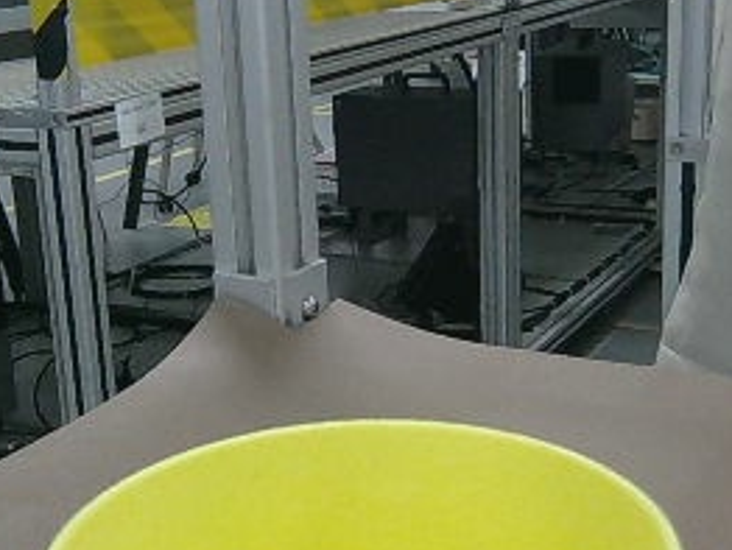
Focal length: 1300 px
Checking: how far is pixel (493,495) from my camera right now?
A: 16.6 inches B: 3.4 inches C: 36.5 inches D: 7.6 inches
D
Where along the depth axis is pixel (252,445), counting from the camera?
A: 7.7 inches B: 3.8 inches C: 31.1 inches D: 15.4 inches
A
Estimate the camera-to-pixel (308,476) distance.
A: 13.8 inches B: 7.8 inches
B
